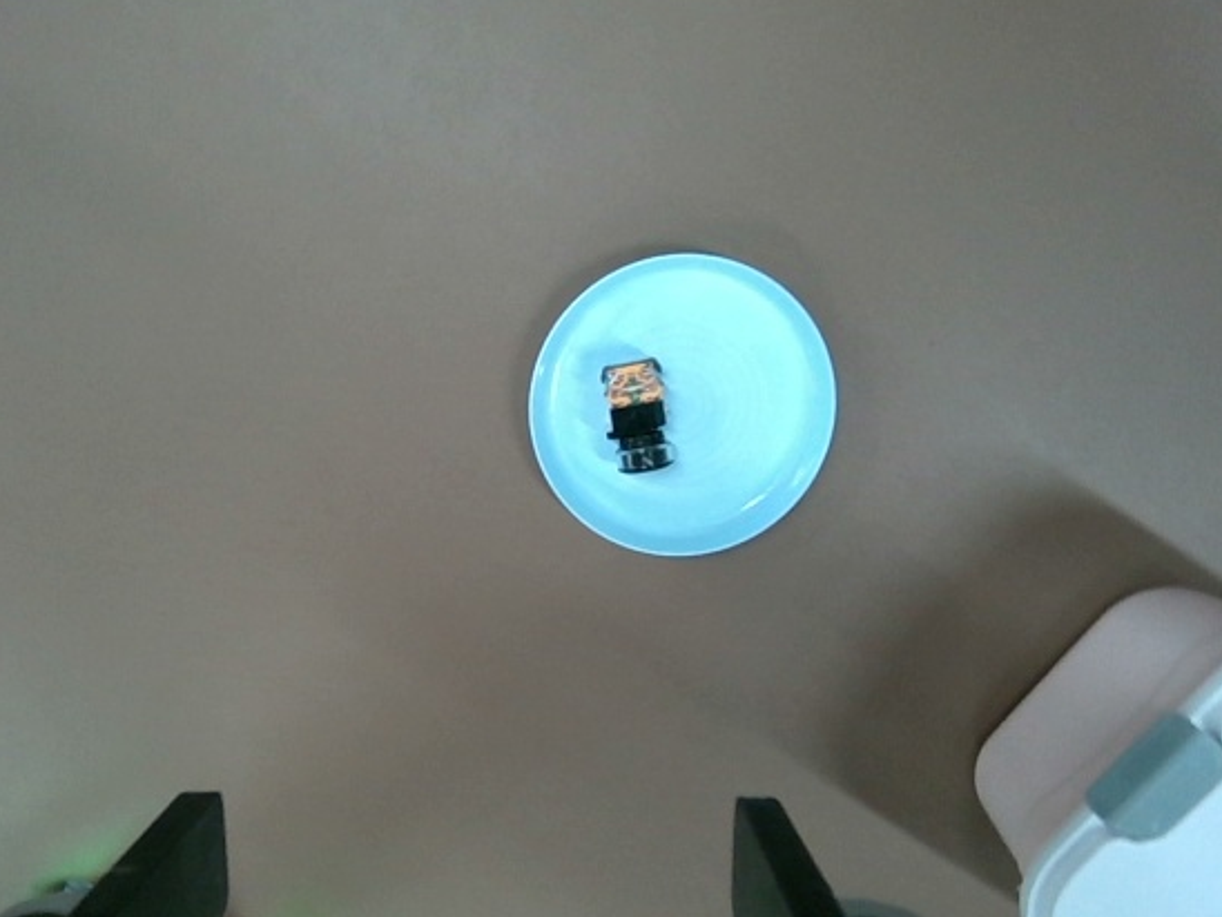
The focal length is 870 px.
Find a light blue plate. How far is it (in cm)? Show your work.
Position in the image: (741, 355)
Opposite edges: (529, 404), (835, 404)
Apparent span = 835 − 529 = 306 px
Actual span ≈ 18.6 cm
Distance from the camera = focal length × actual span / apparent span = 870 × 18.6 / 306 = 52.9 cm
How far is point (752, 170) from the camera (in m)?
0.509
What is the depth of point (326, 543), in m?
0.589
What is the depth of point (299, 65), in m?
0.512
